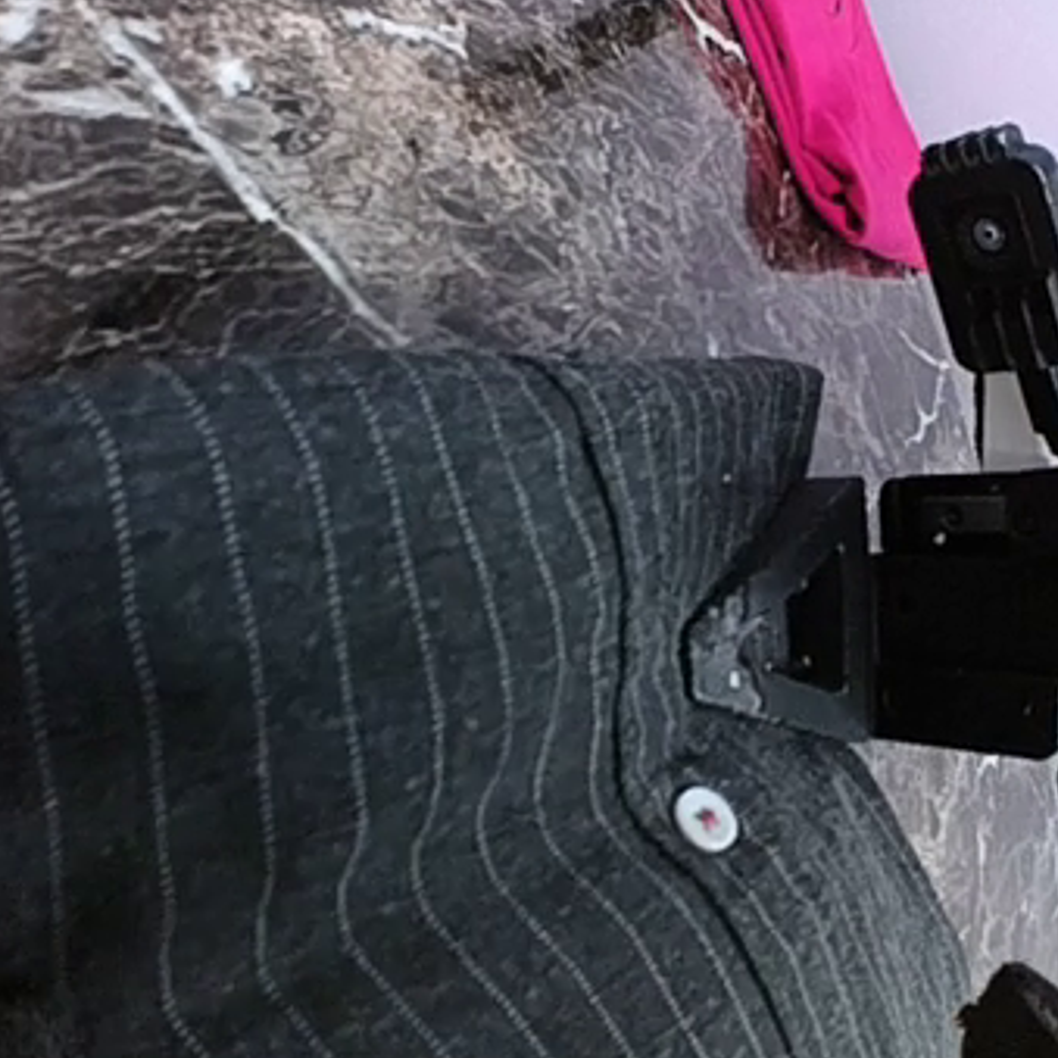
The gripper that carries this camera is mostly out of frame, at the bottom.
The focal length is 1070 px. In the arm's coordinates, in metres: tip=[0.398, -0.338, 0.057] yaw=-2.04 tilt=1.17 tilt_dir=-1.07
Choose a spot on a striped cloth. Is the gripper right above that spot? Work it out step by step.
Striped cloth: pixel (213, 731)
Going straight down, the gripper lands at: (283, 1032)
Error right in the picture ≈ -0.019 m
Error up in the picture ≈ 0.032 m
Picture right, in the arm's axes = (cos(yaw), sin(yaw)) = (cos(-2.04), sin(-2.04)) = (-0.452, -0.892)
Picture up, in the arm's axes = (-sin(yaw), cos(yaw)) = (0.892, -0.452)
Move = error right × picture right + error up × picture up = -0.019 × (-0.452, -0.892) + 0.032 × (0.892, -0.452) = (0.037, 0.002) m
Goal = tip + move = (0.398, -0.338) + (0.037, 0.002) = (0.435, -0.336) m
Distance to move = √(0.037² + 0.002²) = 0.037 m
Lined up (within 0.02 m)? 0.037 ≥ 0.02, so no
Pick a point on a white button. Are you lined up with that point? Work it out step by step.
White button: pixel (703, 816)
Going straight down, the gripper lands at: (283, 1032)
Error right in the picture ≈ 0.094 m
Error up in the picture ≈ 0.034 m
Picture right, in the arm's axes = (cos(yaw), sin(yaw)) = (cos(-2.04), sin(-2.04)) = (-0.452, -0.892)
Picture up, in the arm's axes = (-sin(yaw), cos(yaw)) = (0.892, -0.452)
Move = error right × picture right + error up × picture up = 0.094 × (-0.452, -0.892) + 0.034 × (0.892, -0.452) = (-0.012, -0.099) m
Goal = tip + move = (0.398, -0.338) + (-0.012, -0.099) = (0.386, -0.437) m
Distance to move = √((-0.012)² + (-0.099)²) = 0.100 m
Lined up (within 0.02 m)? 0.100 ≥ 0.02, so no
